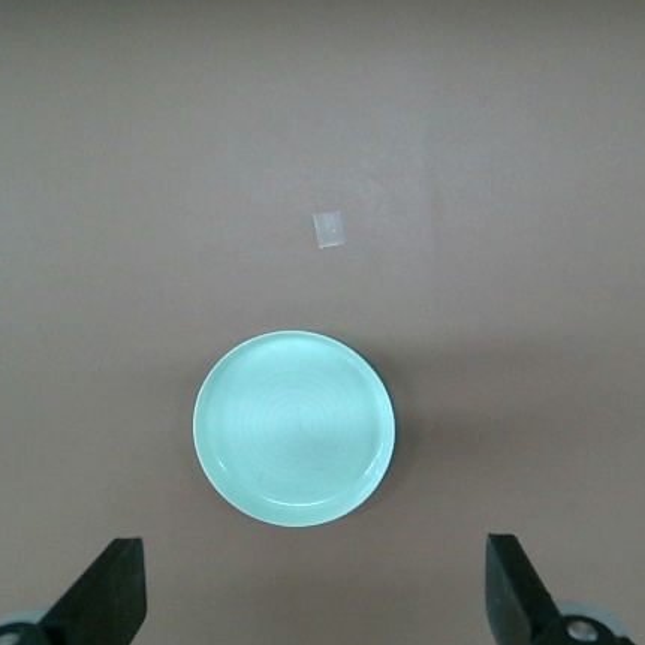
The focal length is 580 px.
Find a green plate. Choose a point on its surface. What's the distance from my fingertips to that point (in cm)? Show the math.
Where the fingertips would meet: at (315, 549), depth ≈ 16.4 cm
Green plate: at (292, 409), depth ≈ 54.1 cm
Forward = object depth - fingertip depth = 54.1 - 16.4 = 37.7 cm
Right of the fingertips ≈ -4.5 cm
Down from the fingertips ≈ 1.2 cm
Straight-line distance = sqrt(forward^2 + right^2 + down^2) = sqrt(37.7^2 + (-4.5)^2 + 1.2^2) = 38.0 cm
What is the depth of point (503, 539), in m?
0.144
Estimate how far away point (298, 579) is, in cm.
56.3
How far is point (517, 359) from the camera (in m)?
0.531
